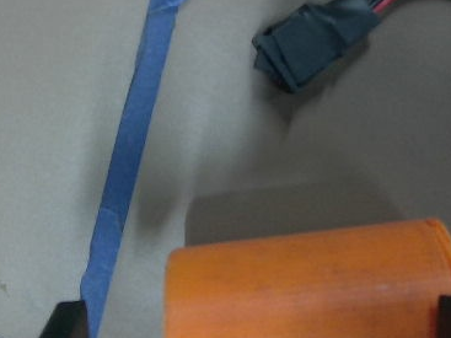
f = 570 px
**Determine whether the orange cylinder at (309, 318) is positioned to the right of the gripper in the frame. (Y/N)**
Y.

